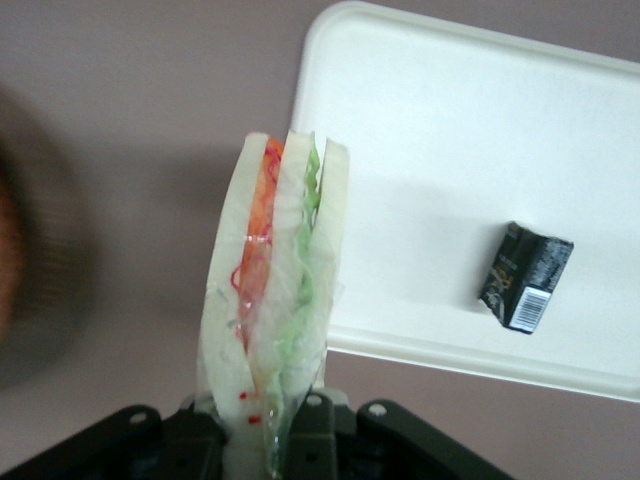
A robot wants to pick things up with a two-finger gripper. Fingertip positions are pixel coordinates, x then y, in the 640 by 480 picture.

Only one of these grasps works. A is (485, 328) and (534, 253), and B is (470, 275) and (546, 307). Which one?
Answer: B

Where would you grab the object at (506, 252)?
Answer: [[494, 322], [542, 221]]

